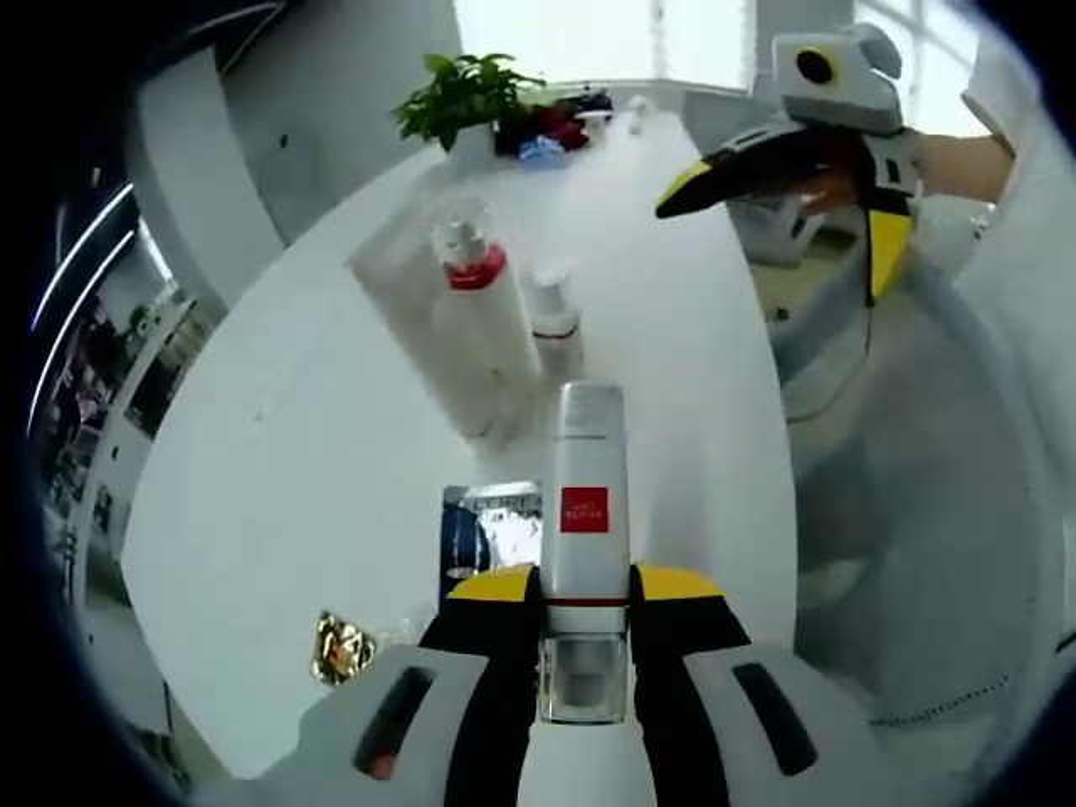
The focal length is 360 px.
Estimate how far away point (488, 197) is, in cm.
60.0
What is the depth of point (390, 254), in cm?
13.4
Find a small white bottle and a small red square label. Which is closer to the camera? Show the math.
Small white bottle: pixel (555, 318), depth ≈ 21.4 cm
Small red square label: pixel (584, 505), depth ≈ 11.3 cm
Comparison: 11.3 < 21.4
Closer: small red square label
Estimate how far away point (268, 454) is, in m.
0.301
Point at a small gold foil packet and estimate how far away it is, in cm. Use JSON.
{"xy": [345, 648], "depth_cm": 18.8}
